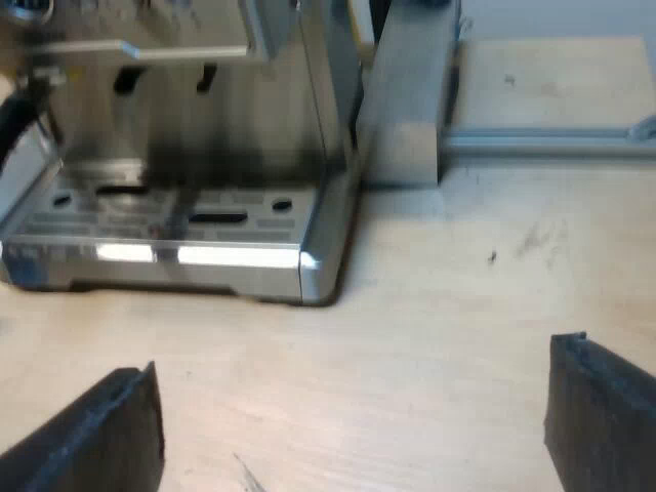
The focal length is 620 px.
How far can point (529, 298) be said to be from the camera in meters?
0.519

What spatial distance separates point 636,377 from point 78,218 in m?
0.571

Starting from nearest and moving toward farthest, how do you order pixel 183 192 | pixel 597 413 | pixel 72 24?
pixel 597 413
pixel 72 24
pixel 183 192

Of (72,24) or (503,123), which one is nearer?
(72,24)

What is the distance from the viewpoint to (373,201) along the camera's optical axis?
0.629 meters

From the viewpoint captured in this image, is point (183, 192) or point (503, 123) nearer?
point (183, 192)

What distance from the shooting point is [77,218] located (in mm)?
583

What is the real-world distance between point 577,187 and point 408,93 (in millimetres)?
187

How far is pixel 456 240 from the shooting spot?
1.891ft

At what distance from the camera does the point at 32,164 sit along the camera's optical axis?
26.20 inches

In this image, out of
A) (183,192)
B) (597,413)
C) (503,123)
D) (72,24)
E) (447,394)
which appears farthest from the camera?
(503,123)

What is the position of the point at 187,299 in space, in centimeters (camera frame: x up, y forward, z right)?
(-3.8, 56.7, -13.6)

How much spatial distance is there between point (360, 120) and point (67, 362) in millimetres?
340

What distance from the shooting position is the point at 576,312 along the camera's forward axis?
50.4 centimetres

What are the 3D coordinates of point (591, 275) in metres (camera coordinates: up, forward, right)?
(-0.015, 0.528, 0.213)

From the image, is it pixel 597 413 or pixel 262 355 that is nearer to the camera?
pixel 597 413

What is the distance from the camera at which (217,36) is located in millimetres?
398

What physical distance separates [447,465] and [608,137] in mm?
372

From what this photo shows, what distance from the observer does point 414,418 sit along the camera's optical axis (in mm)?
455

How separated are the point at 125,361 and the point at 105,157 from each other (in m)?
0.229

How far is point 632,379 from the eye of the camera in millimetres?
88

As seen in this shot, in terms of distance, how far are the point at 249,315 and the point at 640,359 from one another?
31.1cm

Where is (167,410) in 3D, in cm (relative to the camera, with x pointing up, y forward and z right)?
(-11.9, 48.7, -13.1)
